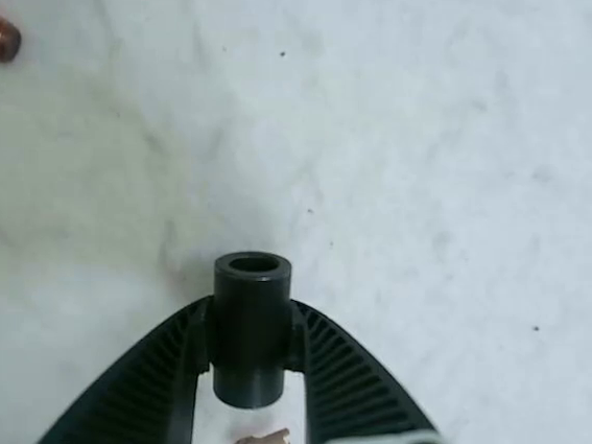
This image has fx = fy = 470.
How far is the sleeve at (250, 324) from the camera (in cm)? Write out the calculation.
Physical size ≈ 4.1 cm
Opposite edges: (250, 251), (250, 409)
Size in the image = 409 - 251 = 158 px
Depth = focal length × physical size / size in the image = 470 × 4.1 / 158 = 12.2 cm
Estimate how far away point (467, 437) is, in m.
0.15
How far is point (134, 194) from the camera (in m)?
0.13
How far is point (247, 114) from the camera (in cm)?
12.5
